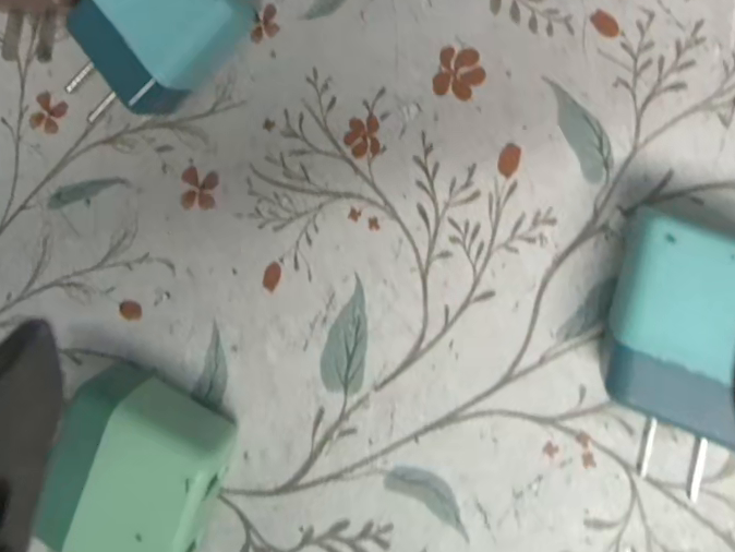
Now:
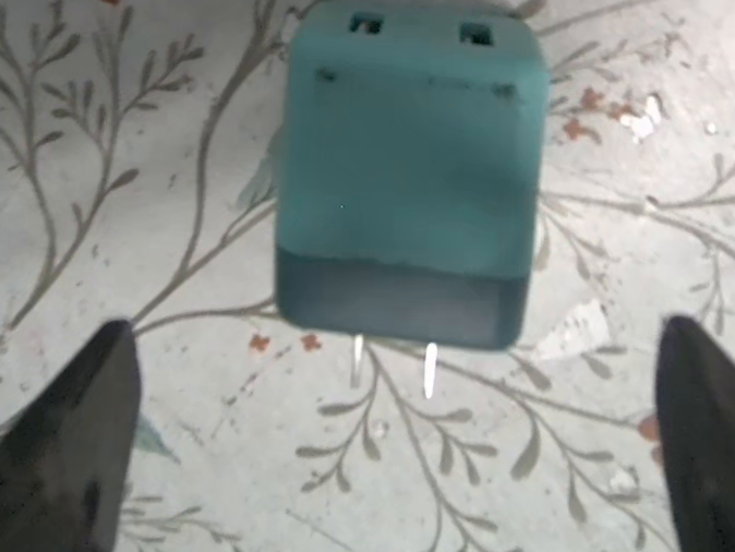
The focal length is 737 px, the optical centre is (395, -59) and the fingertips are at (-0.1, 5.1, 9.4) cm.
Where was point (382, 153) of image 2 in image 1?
[698, 296]
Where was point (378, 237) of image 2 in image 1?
[689, 353]
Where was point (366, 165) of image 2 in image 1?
[687, 301]
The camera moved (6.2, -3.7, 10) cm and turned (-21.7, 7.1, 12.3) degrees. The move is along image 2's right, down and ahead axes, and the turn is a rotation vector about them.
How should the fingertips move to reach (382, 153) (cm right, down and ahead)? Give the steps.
In image 1: (698, 296)
Lens distortion: small
Without the rotation = (698, 296) rotated by (21.7, -7.1, -12.3) degrees = (607, -66)
Parallax in x = 607 - 382 = 225 px
Pixels from centre = 607 - 395 = 212 px
Depth = (focal length × move right - pixels from centre × move ahead) / parallax = (737 × 6.2 - 212 × 10) / 225 = (4569.4 - 2120) / 225 = 2449.4 / 225 = 10.9 cm
Right of the camera ≈ -0.2 cm
Down from the camera ≈ 2.9 cm
Offset = (right, down, depth) - fingertips = (-0.2, 2.9, 10.9) - (-0.1, 5.1, 9.4) = (-0.1, -2.2, 1.5) cm
Between the fingers? no
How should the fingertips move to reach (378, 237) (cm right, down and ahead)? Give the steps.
In image 1: (689, 353)
Lens distortion: small
Without the rotation = (689, 353) rotated by (21.7, -7.1, -12.3) degrees = (604, -20)
Parallax in y = -20 - 237 = -257 px
Pixels from centre = -20 - (-59) = 39 px
Depth = (focal length × move down - pixels from centre × move ahead) / parallax = (737 × (-3.7) - 39 × 10) / (-257) = (-2726.9 - 390) / (-257) = -3116.9 / (-257) = 12.1 cm
Right of the camera ≈ -0.3 cm
Down from the camera ≈ 4.5 cm
Offset = (right, down, depth) - fingertips = (-0.3, 4.5, 12.1) - (-0.1, 5.1, 9.4) = (-0.2, -0.6, 2.7) cm
Between the fingers? no
